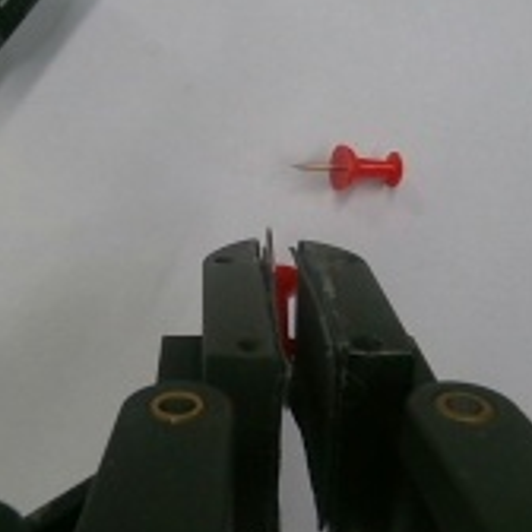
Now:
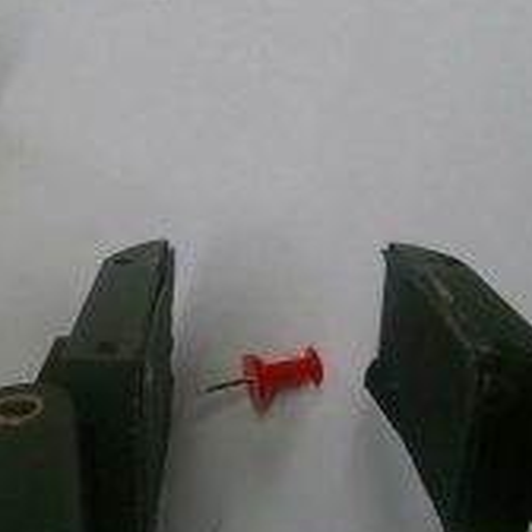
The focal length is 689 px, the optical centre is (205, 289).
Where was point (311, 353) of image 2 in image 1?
[395, 158]
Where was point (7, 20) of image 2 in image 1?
out of view
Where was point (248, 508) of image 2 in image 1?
hidden
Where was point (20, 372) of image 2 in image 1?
[137, 124]
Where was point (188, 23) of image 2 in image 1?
out of view
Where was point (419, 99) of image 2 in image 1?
out of view
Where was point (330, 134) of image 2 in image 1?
out of view
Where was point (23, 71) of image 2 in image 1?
out of view
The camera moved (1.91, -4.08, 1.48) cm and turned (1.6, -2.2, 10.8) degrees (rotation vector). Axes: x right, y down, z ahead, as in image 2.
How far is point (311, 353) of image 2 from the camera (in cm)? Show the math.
Match in image 1: (395, 158)
Lens distortion: small
Corrected for the turn = (395, 158) rotated by (-1.6, 2.2, -10.8) degrees = (396, 141)
Parallax in y = 141 − 353 = -212 px
Pixels from centre = 141 − 289 = -148 px
Depth = (focal length × move down − pixels from centre × move ahead) / parallax = (689 × (-4.08) − (-148) × 1.48) / (-212) = (-2811.12 − (-219.04)) / (-212) = -2592.08 / (-212) = 12.2 cm
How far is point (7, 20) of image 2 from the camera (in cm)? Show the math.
Match in image 1: out of view, so can't triangulate
Estimated depth ≈ 14.1 cm
